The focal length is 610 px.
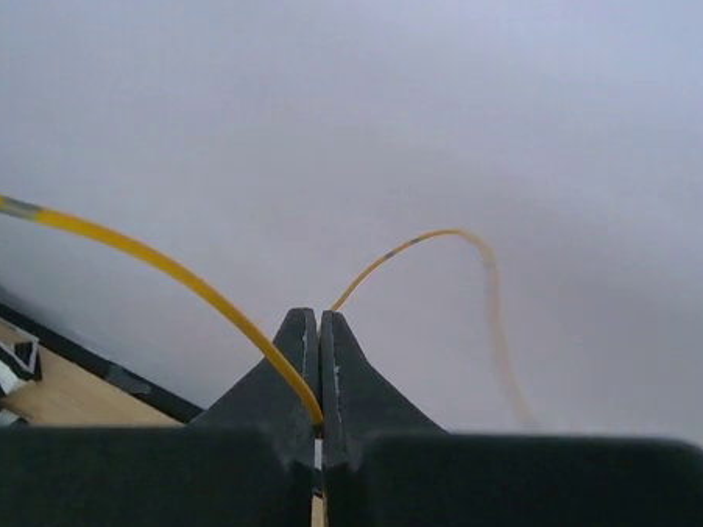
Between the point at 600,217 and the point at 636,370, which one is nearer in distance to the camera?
the point at 600,217

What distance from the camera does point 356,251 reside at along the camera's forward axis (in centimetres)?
47.5

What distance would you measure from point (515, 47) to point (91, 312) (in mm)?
541

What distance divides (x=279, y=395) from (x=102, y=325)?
65.5 cm

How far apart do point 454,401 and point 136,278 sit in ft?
1.088

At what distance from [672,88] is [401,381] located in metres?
0.317

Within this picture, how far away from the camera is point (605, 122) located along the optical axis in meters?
0.345

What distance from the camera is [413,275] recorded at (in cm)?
46.3

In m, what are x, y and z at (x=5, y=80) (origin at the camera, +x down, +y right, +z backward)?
(-0.162, -0.305, -0.525)

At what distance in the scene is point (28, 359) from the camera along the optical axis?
2.185 ft

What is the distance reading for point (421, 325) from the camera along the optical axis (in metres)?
0.490

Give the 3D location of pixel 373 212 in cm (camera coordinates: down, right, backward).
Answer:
(-3.7, 1.6, -44.6)

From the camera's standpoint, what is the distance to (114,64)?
1.531ft

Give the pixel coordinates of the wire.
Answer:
(131, 248)

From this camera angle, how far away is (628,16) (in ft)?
1.021

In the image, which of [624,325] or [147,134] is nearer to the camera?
[624,325]

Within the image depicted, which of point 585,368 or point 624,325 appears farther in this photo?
point 585,368

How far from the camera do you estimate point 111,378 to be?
0.695 meters
